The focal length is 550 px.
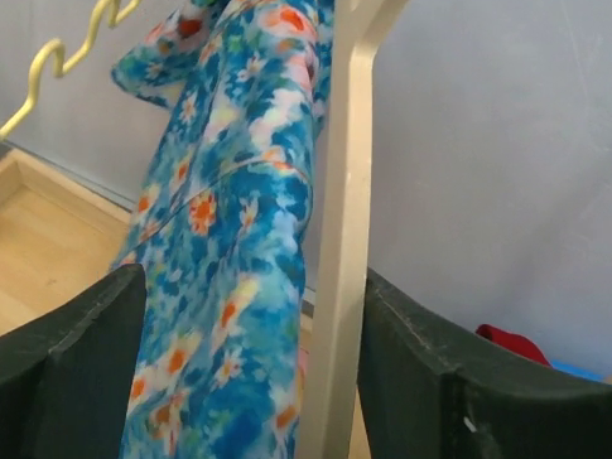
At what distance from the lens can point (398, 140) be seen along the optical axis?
469mm

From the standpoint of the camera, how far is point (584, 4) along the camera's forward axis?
13.57 inches

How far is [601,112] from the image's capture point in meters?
0.390

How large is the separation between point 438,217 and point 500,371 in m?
0.446

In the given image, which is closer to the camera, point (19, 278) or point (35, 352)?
point (35, 352)

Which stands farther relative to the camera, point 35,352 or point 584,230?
point 584,230

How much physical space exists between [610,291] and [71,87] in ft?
1.863

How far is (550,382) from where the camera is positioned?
72 mm

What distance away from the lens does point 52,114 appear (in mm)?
620

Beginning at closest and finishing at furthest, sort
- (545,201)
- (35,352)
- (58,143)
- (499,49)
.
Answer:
(35,352) → (499,49) → (545,201) → (58,143)

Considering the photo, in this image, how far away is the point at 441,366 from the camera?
0.082m

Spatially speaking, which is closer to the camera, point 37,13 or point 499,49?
point 499,49

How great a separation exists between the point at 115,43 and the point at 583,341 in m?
0.537

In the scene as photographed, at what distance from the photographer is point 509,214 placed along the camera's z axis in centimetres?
48.3

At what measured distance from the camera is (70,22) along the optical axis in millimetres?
504

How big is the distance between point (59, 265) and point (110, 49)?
248 millimetres

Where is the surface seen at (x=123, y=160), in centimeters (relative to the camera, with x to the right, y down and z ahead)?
(-21.9, -8.2, 63.1)

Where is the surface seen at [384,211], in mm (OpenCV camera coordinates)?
(73, -18, 534)

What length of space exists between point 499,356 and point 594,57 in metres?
0.344

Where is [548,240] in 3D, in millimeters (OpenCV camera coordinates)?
(205, 9, 486)

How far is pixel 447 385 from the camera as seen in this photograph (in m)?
0.078

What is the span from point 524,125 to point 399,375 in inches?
14.28

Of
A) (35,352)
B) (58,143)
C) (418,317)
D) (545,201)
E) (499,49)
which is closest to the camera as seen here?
(35,352)
